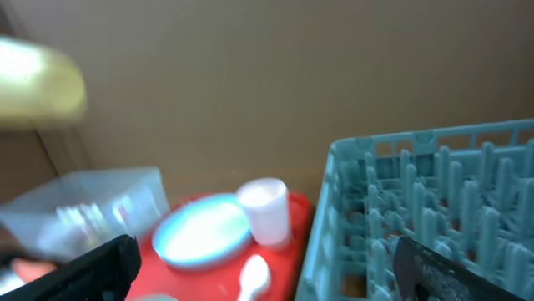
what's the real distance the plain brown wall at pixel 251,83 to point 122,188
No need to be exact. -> 393 mm
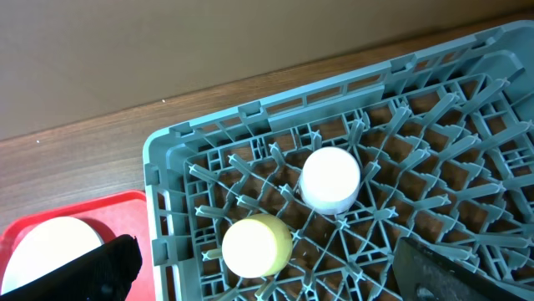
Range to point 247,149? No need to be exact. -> 418 mm
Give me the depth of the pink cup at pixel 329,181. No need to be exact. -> 274 mm
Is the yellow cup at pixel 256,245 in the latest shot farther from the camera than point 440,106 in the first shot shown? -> No
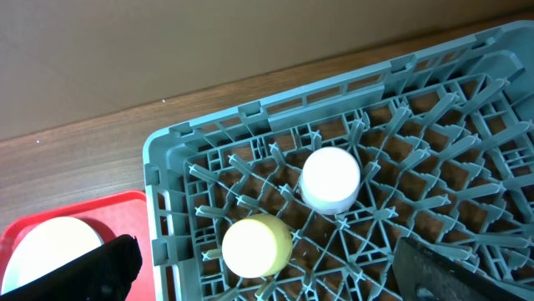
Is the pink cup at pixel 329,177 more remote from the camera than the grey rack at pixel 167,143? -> No
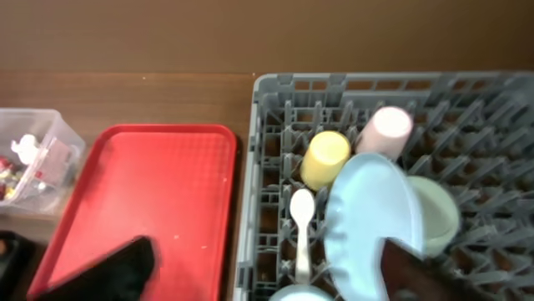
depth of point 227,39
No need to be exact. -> 564 mm
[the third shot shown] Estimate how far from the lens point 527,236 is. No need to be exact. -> 304 mm
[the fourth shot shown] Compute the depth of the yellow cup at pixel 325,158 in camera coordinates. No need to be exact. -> 381 mm
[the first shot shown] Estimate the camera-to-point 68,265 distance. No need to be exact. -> 69 mm
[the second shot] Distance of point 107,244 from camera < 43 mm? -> No
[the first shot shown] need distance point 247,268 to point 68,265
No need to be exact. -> 326 mm
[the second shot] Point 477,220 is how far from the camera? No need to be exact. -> 330 mm
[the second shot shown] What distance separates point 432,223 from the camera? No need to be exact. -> 339 mm
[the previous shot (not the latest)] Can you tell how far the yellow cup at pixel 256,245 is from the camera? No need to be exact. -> 270 mm
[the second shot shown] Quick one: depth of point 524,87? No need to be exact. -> 335 mm
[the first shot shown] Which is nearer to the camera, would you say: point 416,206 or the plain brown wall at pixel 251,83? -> Point 416,206
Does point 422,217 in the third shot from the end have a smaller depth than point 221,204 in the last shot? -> Yes
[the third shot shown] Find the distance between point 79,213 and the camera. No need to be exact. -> 453 mm
